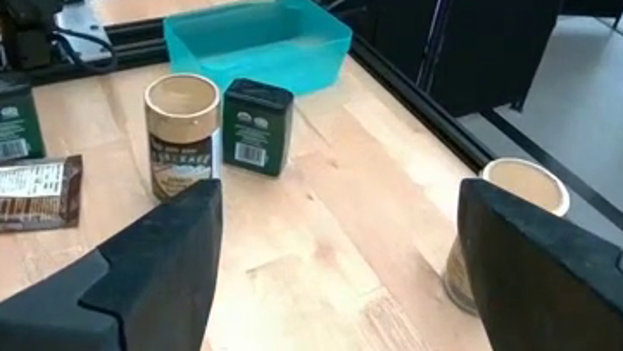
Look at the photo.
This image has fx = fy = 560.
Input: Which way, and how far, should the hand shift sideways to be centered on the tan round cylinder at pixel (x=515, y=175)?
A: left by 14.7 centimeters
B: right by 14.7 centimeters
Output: B
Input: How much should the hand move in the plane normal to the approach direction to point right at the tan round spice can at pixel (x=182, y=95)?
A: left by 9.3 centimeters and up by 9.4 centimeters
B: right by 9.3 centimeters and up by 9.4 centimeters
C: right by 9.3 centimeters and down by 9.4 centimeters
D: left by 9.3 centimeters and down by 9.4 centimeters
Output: D
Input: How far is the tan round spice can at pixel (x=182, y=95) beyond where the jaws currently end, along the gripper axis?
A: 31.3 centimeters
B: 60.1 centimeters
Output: A
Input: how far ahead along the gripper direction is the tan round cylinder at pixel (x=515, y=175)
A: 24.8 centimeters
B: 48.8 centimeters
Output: A
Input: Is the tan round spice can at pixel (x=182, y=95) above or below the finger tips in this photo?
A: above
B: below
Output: A
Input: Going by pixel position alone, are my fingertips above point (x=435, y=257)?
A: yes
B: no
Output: A
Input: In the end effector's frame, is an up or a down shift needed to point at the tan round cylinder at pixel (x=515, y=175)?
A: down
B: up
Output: A
